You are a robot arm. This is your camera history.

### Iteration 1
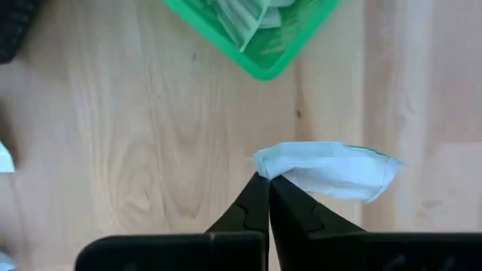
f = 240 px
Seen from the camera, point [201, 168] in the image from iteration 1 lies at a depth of 160 millimetres.
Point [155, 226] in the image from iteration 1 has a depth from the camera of 163 millimetres.

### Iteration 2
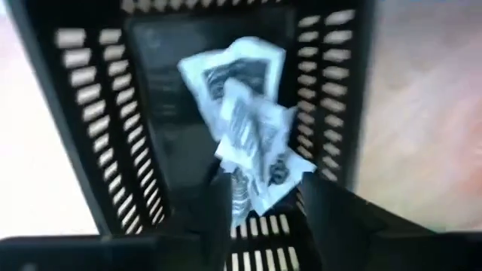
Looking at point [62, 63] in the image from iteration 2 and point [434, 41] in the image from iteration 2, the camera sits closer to point [62, 63] in the image from iteration 2.
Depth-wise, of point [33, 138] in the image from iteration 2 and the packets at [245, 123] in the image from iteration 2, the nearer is the packets at [245, 123] in the image from iteration 2.
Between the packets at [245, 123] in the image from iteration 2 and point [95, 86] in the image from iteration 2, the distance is 65 millimetres.
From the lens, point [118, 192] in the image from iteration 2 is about 112 millimetres away.
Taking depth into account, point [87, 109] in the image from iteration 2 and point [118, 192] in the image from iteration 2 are 41 millimetres apart.
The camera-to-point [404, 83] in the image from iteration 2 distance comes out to 143 millimetres.
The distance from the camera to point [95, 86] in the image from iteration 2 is 97 millimetres.
